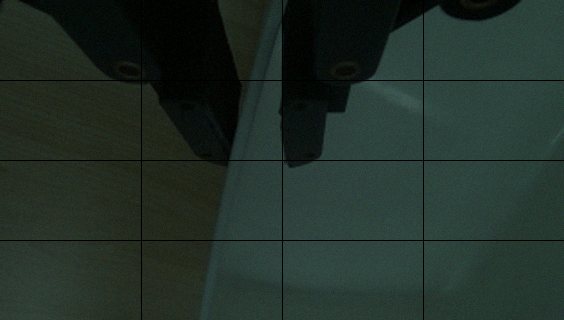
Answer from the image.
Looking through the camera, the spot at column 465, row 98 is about 20cm away.
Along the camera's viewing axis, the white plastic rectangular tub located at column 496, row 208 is 24cm out.
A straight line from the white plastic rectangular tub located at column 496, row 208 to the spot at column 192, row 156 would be 19cm long.
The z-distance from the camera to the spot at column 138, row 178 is 21cm.
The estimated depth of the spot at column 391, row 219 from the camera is 24cm.
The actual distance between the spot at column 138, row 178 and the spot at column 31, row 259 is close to 9cm.
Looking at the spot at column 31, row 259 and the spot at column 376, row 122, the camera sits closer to the spot at column 376, row 122.
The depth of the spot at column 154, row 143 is 20cm.
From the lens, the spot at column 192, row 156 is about 20cm away.
